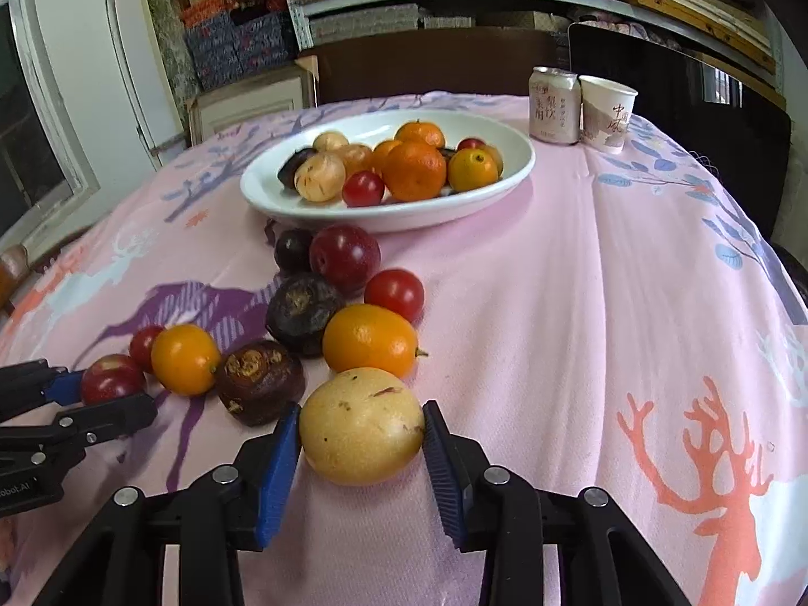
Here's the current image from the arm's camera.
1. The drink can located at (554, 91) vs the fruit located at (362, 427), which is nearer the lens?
The fruit, by the look of it.
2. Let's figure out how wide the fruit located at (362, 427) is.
My estimate is 41 mm.
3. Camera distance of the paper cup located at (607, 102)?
Its depth is about 242 mm.
